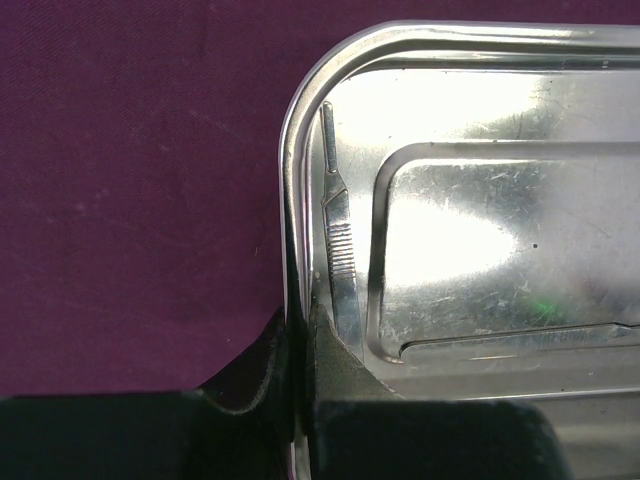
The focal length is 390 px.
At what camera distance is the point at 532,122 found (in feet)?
0.46

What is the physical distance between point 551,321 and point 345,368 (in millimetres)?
129

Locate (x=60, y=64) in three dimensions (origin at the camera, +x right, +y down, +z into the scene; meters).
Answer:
(-0.080, -0.054, 0.116)

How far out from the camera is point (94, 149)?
0.418 feet

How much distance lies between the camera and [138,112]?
12.4 centimetres

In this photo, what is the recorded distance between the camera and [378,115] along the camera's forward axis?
13.2cm

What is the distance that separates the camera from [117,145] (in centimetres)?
12.7

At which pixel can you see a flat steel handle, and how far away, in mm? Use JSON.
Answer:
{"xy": [340, 240], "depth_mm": 148}

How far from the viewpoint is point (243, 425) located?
4.3cm

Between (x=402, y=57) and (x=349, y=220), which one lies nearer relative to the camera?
(x=402, y=57)

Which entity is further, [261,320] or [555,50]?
[261,320]

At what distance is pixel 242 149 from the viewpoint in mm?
132

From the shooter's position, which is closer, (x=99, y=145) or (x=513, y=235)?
(x=99, y=145)

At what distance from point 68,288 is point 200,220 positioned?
5.9 centimetres

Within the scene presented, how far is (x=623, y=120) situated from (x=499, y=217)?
0.06 meters

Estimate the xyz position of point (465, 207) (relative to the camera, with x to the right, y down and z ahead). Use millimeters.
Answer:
(53, -14, 148)

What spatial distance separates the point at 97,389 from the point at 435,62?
188mm

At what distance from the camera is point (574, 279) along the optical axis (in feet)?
0.54

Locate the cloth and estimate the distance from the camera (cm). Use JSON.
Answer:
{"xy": [140, 180], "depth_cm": 13.3}
